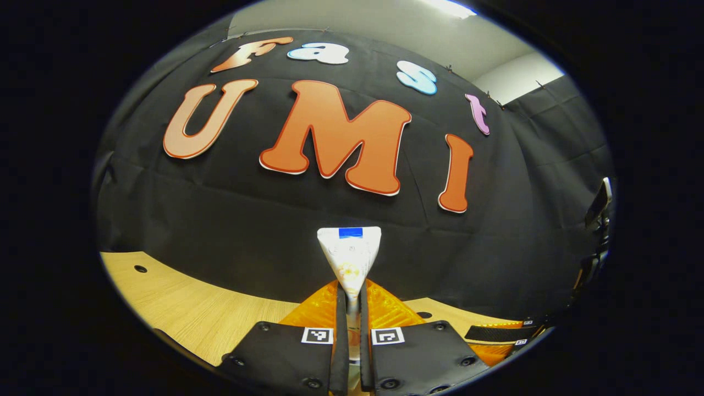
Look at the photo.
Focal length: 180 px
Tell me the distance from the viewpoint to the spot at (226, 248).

About 0.354 metres.

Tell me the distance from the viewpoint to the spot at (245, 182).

About 0.367 metres.

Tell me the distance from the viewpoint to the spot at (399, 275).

About 0.496 metres.

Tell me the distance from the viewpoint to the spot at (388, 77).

About 0.475 metres.

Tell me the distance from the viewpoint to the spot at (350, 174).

About 0.440 metres.

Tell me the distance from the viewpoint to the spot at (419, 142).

About 0.508 metres.

